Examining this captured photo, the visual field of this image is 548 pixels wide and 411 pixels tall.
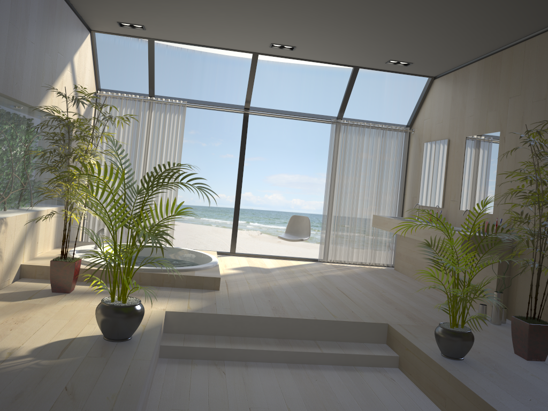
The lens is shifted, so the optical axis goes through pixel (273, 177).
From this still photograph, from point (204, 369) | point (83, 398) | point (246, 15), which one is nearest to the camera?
point (83, 398)

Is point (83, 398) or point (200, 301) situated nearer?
point (83, 398)

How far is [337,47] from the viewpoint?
5.62 metres

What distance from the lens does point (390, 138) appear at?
22.9ft

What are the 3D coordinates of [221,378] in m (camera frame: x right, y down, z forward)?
(-0.35, 1.36, 3.18)

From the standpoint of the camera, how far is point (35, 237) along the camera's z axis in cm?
462

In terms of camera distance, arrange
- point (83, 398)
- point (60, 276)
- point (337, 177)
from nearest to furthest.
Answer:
1. point (83, 398)
2. point (60, 276)
3. point (337, 177)

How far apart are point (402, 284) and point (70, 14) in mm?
4875

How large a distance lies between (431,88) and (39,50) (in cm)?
490

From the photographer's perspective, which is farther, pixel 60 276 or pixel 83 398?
pixel 60 276

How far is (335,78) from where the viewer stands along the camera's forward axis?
1717 centimetres

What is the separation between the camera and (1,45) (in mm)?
3507

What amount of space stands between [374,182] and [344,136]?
32.0 inches

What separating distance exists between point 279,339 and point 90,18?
4.10 metres

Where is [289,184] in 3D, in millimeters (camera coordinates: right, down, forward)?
(553, 264, 17161)

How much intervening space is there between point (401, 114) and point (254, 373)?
1475cm

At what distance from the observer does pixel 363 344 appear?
12.8 ft

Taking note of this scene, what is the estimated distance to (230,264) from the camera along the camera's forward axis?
608cm

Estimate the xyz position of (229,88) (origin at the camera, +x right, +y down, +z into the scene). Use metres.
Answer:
(-1.61, -3.20, 17.02)

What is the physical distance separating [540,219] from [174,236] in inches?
566

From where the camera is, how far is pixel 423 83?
54.9 ft

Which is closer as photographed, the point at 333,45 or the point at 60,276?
the point at 60,276

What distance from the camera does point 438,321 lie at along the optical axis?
13.7 feet
